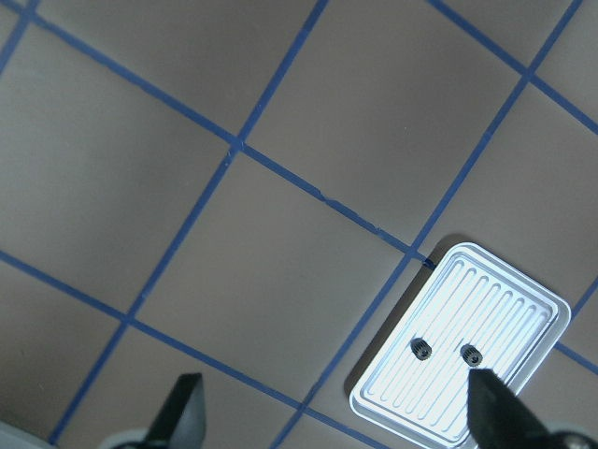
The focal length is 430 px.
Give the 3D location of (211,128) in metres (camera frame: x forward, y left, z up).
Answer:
(0.465, 0.095, 0.103)

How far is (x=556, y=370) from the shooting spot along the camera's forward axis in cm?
57.5

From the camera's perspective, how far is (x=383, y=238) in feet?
1.678

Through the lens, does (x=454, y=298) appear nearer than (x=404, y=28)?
No

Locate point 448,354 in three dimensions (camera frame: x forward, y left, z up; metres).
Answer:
(0.553, -0.188, -0.166)

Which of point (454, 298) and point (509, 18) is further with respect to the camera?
point (454, 298)

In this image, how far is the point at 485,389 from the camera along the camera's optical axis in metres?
0.131

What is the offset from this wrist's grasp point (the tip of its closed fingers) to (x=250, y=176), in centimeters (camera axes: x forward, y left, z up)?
(32.0, 6.7, 11.1)

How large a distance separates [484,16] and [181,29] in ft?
1.053

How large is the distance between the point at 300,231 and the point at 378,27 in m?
0.235

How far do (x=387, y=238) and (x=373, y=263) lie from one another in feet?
0.113

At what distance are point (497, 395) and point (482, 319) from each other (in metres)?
0.461

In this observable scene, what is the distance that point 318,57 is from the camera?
1.508 feet

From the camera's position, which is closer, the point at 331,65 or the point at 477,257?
the point at 331,65

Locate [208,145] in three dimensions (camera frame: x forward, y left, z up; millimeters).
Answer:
(468, 99, 85)

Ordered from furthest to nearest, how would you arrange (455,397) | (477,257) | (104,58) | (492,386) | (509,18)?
1. (455,397)
2. (477,257)
3. (509,18)
4. (104,58)
5. (492,386)

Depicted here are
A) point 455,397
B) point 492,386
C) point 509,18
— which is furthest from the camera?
point 455,397

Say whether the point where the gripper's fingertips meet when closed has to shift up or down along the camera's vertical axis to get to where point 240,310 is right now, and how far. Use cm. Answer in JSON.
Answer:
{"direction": "down", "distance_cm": 4.3}

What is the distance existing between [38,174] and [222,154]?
194mm

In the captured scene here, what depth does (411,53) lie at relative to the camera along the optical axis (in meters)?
0.468

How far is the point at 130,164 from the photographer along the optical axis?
0.465 metres

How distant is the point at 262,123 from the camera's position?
46.9 cm

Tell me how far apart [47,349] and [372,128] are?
449 mm

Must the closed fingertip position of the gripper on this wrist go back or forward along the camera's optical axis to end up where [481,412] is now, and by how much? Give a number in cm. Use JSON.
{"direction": "back", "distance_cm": 2.6}

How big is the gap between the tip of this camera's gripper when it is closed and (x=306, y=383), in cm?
40.8

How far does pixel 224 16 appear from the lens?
44.2 centimetres

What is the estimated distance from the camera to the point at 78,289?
0.489m
